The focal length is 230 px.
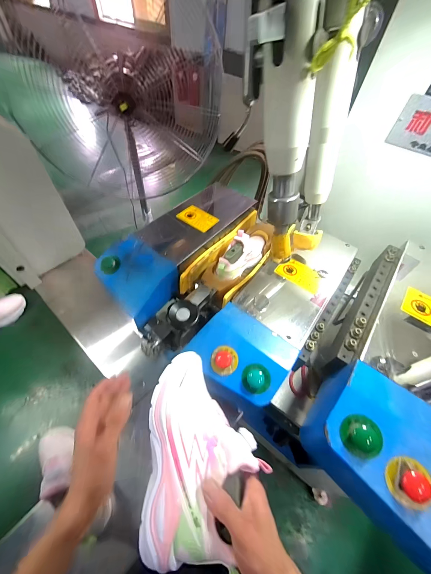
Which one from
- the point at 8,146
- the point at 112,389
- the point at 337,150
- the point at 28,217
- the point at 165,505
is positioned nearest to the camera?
the point at 165,505

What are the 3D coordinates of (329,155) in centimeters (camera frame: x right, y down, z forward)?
(24.0, -27.6, 48.4)

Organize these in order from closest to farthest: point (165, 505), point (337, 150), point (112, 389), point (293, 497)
point (165, 505), point (112, 389), point (337, 150), point (293, 497)

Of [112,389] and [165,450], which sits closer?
[165,450]

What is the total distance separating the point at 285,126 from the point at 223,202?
49.0cm

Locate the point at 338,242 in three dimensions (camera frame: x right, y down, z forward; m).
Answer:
(0.393, -0.144, 0.738)

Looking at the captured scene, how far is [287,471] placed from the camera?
3.394 feet

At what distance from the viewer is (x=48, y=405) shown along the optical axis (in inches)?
25.29

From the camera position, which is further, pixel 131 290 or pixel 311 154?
pixel 131 290

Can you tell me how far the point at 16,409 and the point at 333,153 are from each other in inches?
40.32

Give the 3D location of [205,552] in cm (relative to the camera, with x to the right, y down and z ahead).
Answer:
(-1.1, 28.7, 24.9)

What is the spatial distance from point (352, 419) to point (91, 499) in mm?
366

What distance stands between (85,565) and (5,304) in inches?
28.27

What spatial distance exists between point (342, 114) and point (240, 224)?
39.7 cm

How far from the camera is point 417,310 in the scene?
1.576ft

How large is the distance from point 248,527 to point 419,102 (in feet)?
2.935

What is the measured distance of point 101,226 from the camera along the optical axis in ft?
6.985

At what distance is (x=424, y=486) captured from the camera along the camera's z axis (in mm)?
311

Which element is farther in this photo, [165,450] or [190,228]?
[190,228]

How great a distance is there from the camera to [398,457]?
1.101 feet

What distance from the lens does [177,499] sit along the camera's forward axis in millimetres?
266

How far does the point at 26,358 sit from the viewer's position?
708 mm

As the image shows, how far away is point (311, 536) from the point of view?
97.0 centimetres
